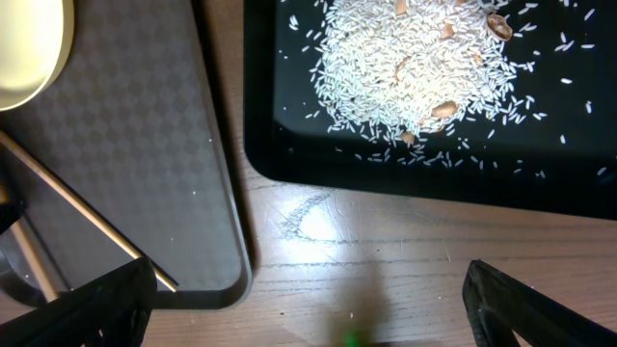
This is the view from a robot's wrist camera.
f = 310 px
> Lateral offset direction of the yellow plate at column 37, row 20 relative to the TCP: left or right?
Left
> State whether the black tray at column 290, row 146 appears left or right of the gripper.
Left
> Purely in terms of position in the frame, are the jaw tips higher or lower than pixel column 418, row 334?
Higher
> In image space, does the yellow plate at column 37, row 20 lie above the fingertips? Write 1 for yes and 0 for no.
1
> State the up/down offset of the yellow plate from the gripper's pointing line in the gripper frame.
Up: 0.078m
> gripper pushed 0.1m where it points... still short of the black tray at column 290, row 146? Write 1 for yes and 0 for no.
1
